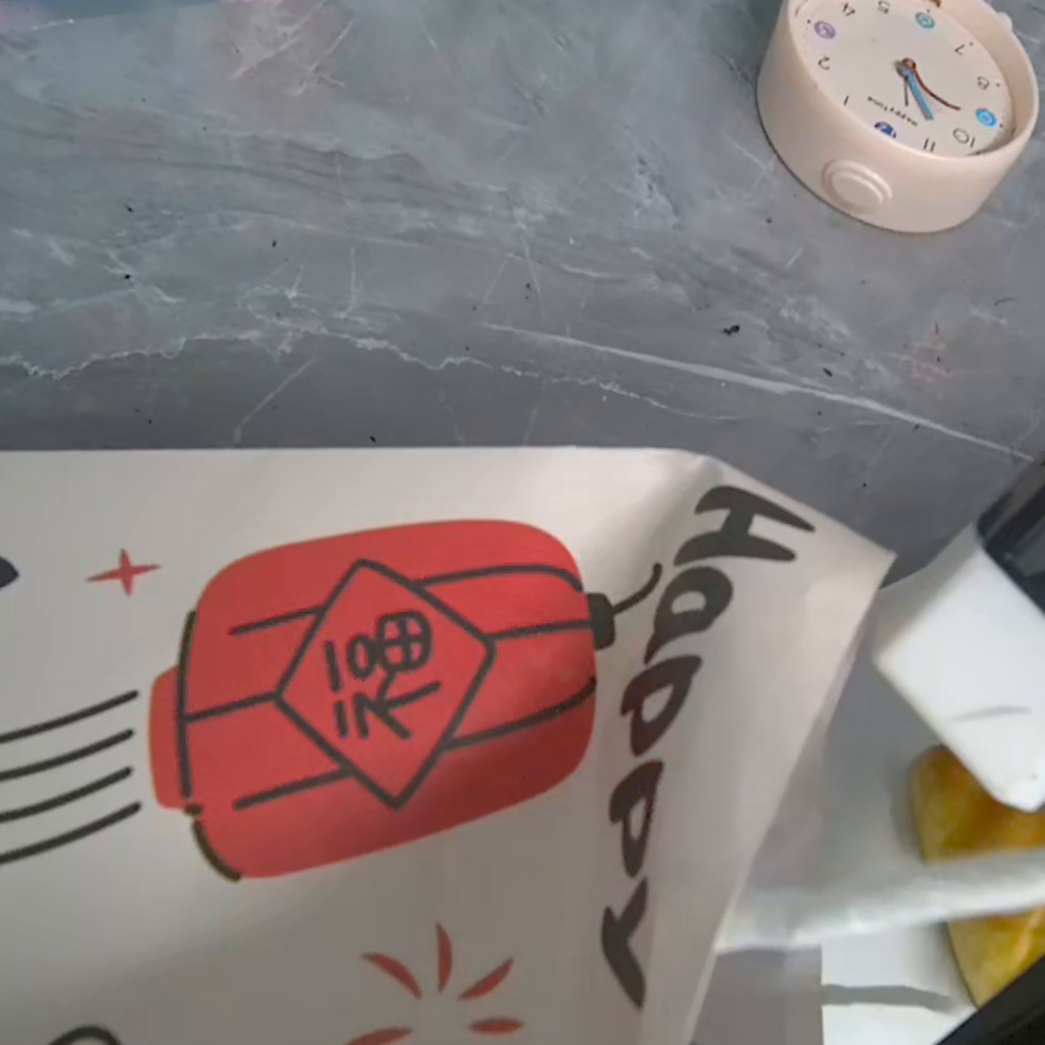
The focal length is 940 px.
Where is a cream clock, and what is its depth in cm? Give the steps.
Position in the image: (899, 77)
Opposite edges: (778, 20), (1011, 166)
Apparent span = √((1011 − 778)² + (166 − 20)²) = 275 px
True span ≈ 11.8 cm
Distance = focal length × true span / apparent span = 940 × 11.8 / 275 = 40.3 cm
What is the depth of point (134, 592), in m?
0.186
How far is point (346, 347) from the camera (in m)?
0.339
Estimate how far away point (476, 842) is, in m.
0.151
